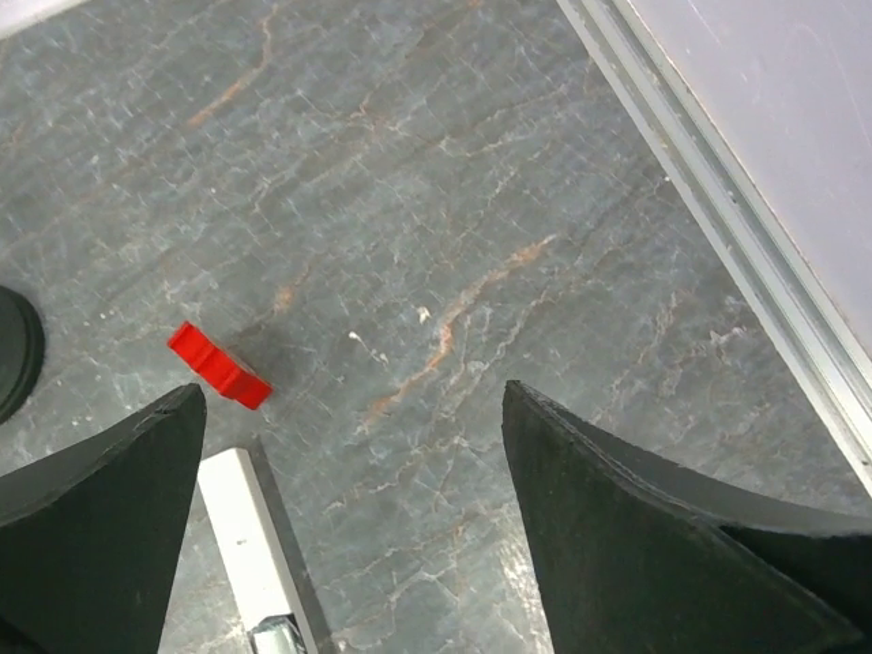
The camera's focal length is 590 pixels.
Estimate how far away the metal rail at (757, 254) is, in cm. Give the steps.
Real span ≈ 4.3 cm
Edge pixels: (729, 272), (787, 236)
Apparent span = sqrt((787 - 729)^2 + (272 - 236)^2) = 68 px
Distance = focal length * real span / apparent span = 590 * 4.3 / 68 = 37.3 cm
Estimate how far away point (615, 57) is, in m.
0.417
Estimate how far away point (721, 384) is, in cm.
34.8
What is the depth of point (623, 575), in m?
0.082
